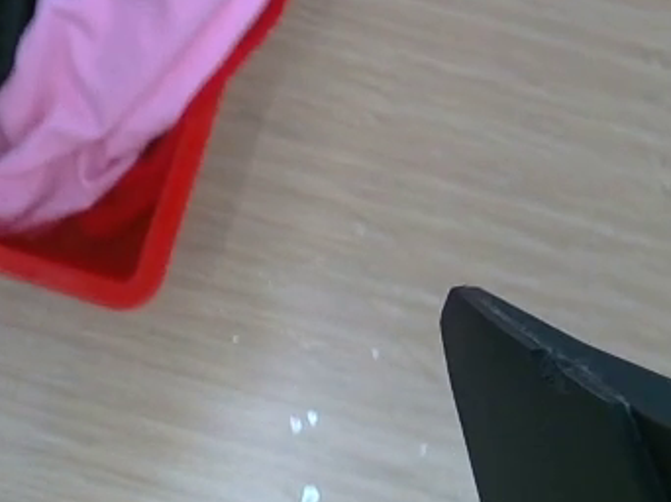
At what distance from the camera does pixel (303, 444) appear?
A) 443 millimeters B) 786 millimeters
A) 443 millimeters
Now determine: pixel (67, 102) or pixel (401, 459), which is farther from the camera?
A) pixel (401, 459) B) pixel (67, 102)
A) pixel (401, 459)
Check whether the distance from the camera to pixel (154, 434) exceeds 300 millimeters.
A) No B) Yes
B) Yes
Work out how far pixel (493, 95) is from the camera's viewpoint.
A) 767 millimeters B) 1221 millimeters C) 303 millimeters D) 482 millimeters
D) 482 millimeters
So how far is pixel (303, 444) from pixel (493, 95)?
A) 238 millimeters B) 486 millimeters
A) 238 millimeters
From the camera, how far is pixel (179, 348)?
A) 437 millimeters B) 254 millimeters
A) 437 millimeters
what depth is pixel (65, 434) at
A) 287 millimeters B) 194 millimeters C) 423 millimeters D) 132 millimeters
C) 423 millimeters
